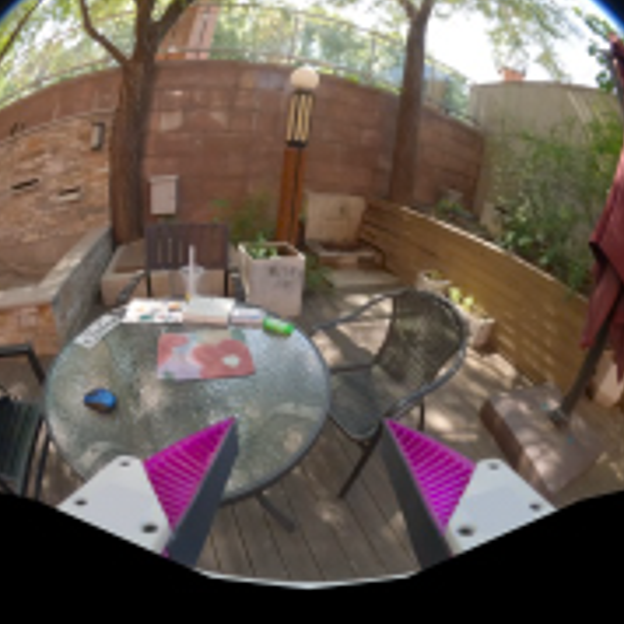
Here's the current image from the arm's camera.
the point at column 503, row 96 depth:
3.46 m
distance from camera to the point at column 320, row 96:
3.25 m
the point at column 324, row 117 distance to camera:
3.41 m
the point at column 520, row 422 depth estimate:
1.40 m
